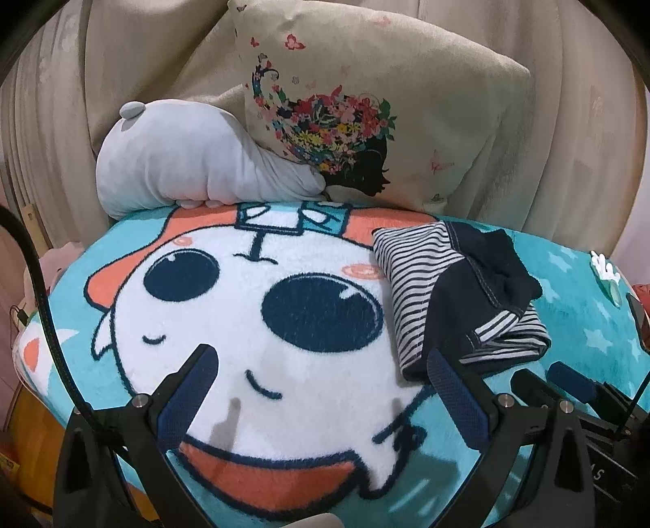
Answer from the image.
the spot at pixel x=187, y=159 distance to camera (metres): 0.290
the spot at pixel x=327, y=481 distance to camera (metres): 0.112
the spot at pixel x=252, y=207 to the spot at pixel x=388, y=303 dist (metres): 0.255
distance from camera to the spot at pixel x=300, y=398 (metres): 0.156
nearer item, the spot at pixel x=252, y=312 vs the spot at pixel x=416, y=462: spot at pixel x=416, y=462
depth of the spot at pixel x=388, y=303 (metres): 0.223
